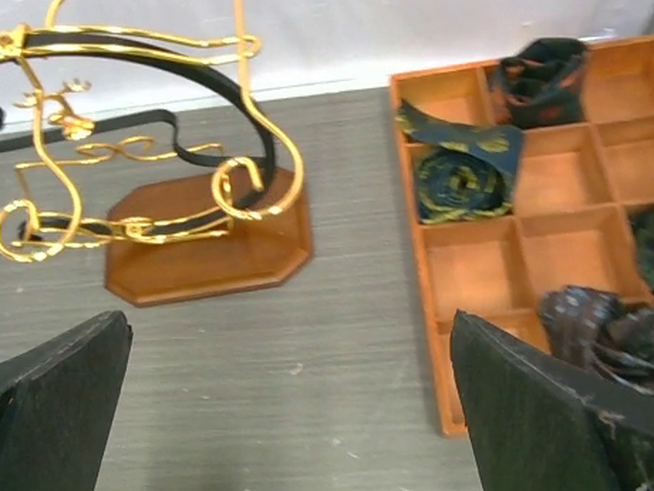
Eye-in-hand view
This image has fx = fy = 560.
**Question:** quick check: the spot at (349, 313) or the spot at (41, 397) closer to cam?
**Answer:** The spot at (41, 397).

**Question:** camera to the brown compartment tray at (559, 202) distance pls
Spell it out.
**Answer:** Fifty-four centimetres.

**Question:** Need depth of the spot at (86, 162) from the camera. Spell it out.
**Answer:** Sixty-two centimetres.

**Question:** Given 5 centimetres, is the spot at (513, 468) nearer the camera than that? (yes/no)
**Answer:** No.

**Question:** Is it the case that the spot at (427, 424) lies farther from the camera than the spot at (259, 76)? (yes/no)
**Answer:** No.

